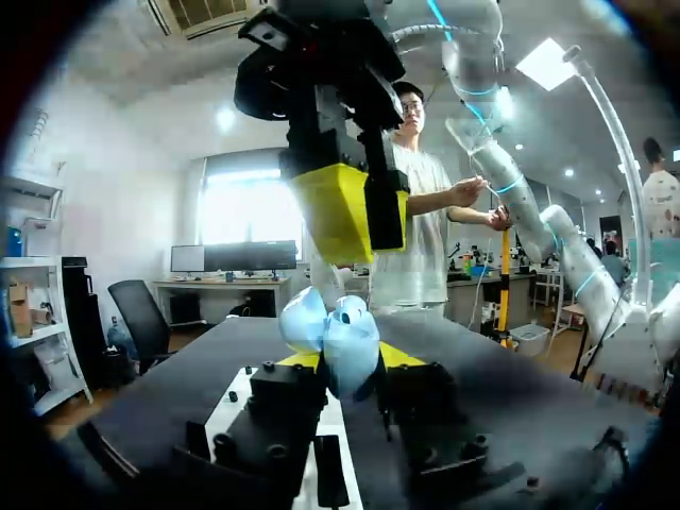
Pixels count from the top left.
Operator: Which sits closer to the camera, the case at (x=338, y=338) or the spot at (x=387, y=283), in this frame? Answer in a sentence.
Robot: Of the case at (x=338, y=338) and the spot at (x=387, y=283), the camera is closer to the case at (x=338, y=338).
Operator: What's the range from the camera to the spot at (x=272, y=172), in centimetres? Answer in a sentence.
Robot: The depth of the spot at (x=272, y=172) is 268.0 centimetres.
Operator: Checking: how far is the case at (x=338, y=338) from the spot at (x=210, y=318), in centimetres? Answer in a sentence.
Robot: The case at (x=338, y=338) and the spot at (x=210, y=318) sit about 284.0 centimetres from each other.
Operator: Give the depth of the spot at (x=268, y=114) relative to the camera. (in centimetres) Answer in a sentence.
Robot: The camera sees the spot at (x=268, y=114) at a depth of 13.1 centimetres.
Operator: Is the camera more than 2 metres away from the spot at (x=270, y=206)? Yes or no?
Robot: Yes.
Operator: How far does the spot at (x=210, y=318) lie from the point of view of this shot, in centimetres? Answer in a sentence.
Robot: From the lens, the spot at (x=210, y=318) is about 227.1 centimetres away.
